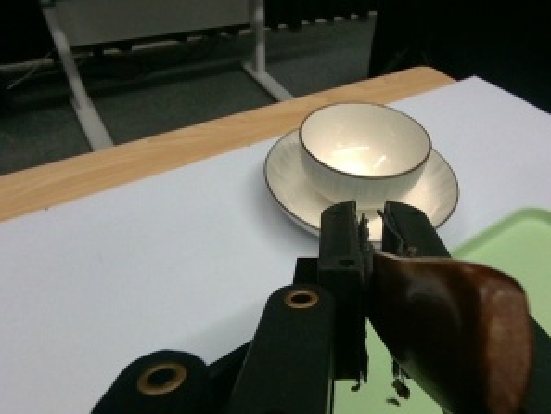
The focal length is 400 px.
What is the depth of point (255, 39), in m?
1.747
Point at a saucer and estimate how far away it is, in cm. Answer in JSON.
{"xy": [431, 197], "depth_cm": 38.5}
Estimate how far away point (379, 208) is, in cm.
34.2
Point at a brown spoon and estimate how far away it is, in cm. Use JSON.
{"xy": [451, 320], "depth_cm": 5.9}
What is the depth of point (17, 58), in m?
1.685
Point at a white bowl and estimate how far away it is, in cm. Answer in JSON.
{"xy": [366, 143], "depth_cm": 39.5}
